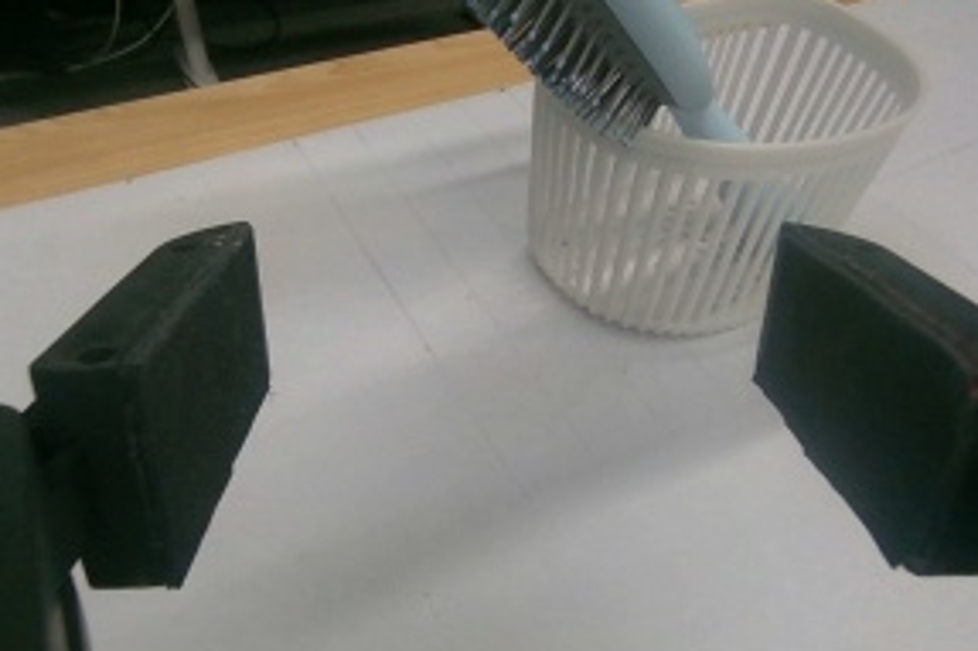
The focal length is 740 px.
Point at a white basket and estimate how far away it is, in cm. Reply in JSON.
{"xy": [659, 209], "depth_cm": 24.3}
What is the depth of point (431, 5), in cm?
193.4
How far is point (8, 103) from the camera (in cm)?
151.3
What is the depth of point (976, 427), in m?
0.074
